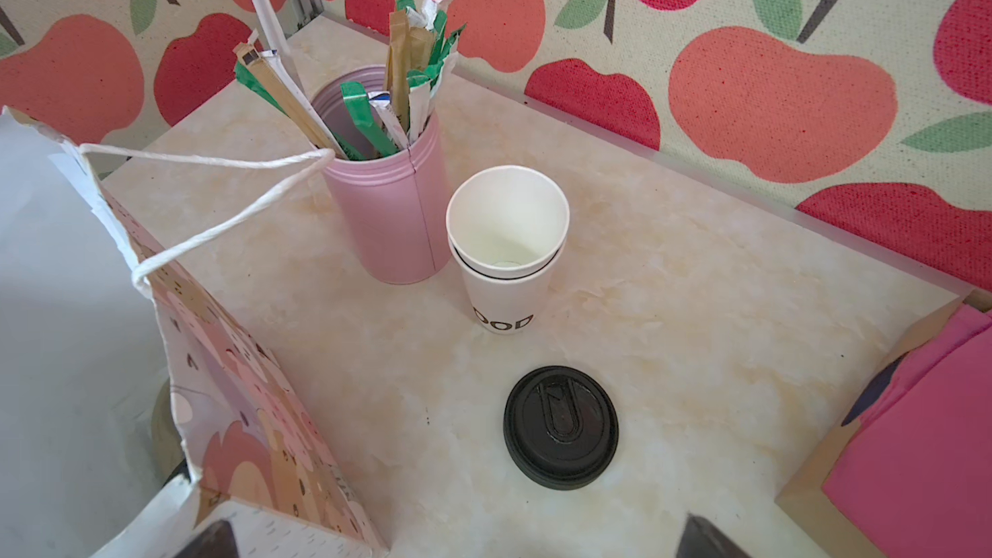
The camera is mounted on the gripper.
To measure how far the black lid is from the gripper, holding the tape's zero end at the black lid, which way would the tape run as seen from the camera, left or right? Answer: left
To hold on to the part of the pink napkin at [962, 479] with a single half-width crop, which side should I cut away, left or right? Answer: left
